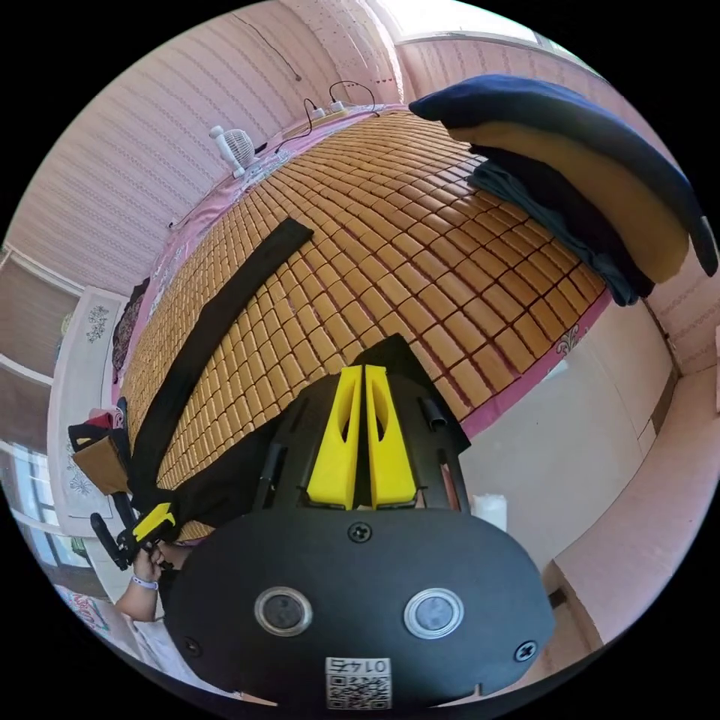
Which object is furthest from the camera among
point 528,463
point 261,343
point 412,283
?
point 528,463

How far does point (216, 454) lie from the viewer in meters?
0.255

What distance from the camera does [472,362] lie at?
16.4cm

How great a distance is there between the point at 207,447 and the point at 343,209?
1.397ft

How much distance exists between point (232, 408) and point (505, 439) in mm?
701

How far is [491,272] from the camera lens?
0.170 meters

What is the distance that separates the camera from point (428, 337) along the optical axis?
183 millimetres

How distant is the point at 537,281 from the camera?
150 mm

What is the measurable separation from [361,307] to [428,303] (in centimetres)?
7.0

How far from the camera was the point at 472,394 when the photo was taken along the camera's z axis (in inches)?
6.26

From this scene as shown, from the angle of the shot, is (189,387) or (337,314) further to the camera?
(189,387)

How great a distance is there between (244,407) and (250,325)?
119mm

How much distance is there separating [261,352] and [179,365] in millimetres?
259

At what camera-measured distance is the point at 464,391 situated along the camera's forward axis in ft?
0.531

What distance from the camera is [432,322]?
7.26 inches

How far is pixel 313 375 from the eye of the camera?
0.220 m

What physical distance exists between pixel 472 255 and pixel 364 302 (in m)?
0.125

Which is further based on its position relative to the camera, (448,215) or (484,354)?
(448,215)

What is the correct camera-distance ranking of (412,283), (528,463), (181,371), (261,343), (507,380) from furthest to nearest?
1. (528,463)
2. (181,371)
3. (261,343)
4. (412,283)
5. (507,380)

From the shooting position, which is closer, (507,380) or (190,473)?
(507,380)

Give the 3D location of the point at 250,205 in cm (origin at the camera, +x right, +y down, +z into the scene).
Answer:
(-31.0, -45.3, 43.3)

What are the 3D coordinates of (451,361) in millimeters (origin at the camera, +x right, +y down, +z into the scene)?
(76, -6, 171)

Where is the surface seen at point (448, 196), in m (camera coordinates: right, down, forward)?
(0.114, -0.226, 0.208)
